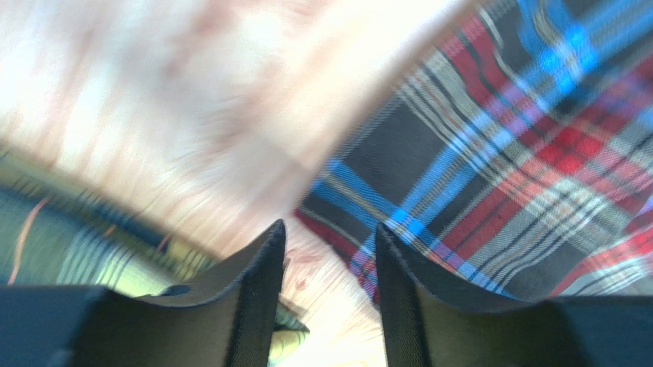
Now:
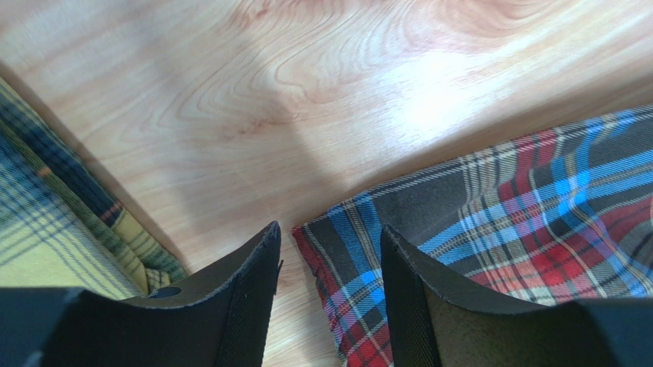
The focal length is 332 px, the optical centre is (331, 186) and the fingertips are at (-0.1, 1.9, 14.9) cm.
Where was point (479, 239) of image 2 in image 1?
[475, 156]
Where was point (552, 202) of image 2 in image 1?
[548, 85]
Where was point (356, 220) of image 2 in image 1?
[339, 184]
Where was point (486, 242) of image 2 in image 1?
[483, 156]
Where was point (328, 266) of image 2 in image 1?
[337, 232]
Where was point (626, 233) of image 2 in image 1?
out of view
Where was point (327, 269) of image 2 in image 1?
[338, 235]
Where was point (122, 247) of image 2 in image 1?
[177, 265]
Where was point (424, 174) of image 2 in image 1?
[373, 120]
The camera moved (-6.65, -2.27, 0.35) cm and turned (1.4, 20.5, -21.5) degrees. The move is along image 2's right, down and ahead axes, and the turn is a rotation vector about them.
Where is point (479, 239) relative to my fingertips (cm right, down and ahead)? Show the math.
In image 1: (475, 156)
Lens distortion: small
With the camera's turn undone = (475, 156) rotated by (-1.4, -20.5, 21.5) degrees = (350, 195)
Parallax in x = 350 - 479 = -129 px
Pixels from centre = 350 - 331 = 19 px
Depth = (focal length × move right - pixels from centre × move ahead) / parallax = (332 × (-6.65) - 19 × 0.35) / (-129) = (-2207.8 - 6.65) / (-129) = -2214.45 / (-129) = 17.2 cm
Right of the camera = (x - centre x) × depth / focal length = (479 - 331) × 17.2 / 332 = 7.7 cm
Down from the camera = (y - centre y) × depth / focal length = (239 - 186) × 17.2 / 332 = 2.7 cm
From the fingertips = (right, down, depth) - fingertips = (7.7, 2.7, 17.2) - (-0.1, 1.9, 14.9) = (7.8, 0.8, 2.3) cm
If I closed now, would that point be between the fingertips? no
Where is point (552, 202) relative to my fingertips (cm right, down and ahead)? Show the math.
In image 1: (548, 85)
Lens distortion: small
With the camera's turn undone = (548, 85) rotated by (-1.4, -20.5, 21.5) degrees = (423, 161)
Parallax in x = 423 - 552 = -129 px
Pixels from centre = 423 - 331 = 92 px
Depth = (focal length × move right - pixels from centre × move ahead) / parallax = (332 × (-6.65) - 92 × 0.35) / (-129) = (-2207.8 - 32.2) / (-129) = -2240 / (-129) = 17.4 cm
Right of the camera = (x - centre x) × depth / focal length = (552 - 331) × 17.4 / 332 = 11.6 cm
Down from the camera = (y - centre y) × depth / focal length = (202 - 186) × 17.4 / 332 = 0.8 cm
From the fingertips = (right, down, depth) - fingertips = (11.6, 0.8, 17.4) - (-0.1, 1.9, 14.9) = (11.7, -1.1, 2.5) cm
If I closed now, would that point be between the fingertips? no
